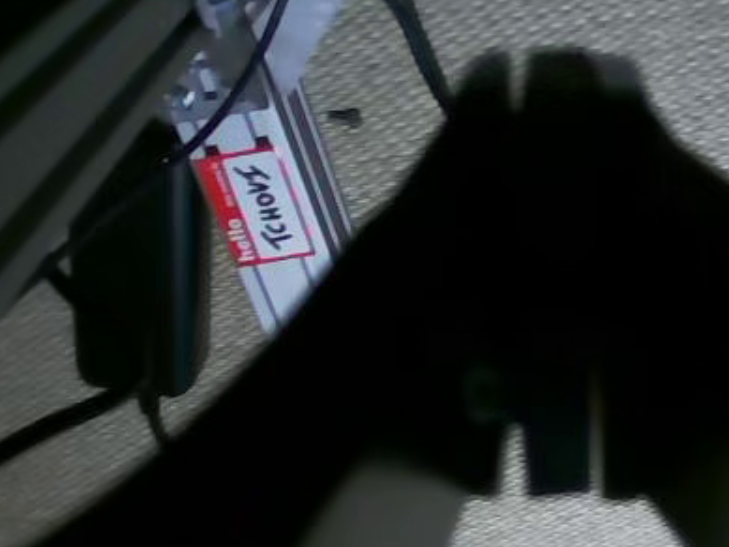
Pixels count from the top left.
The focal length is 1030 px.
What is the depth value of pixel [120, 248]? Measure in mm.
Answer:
around 662 millimetres
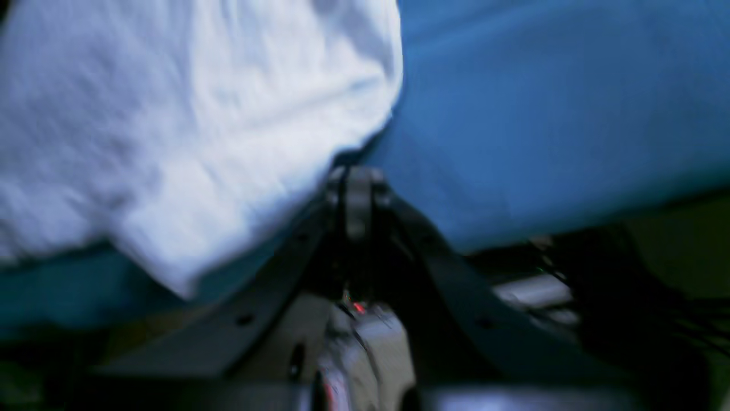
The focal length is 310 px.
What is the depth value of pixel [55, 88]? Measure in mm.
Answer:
around 385 millimetres
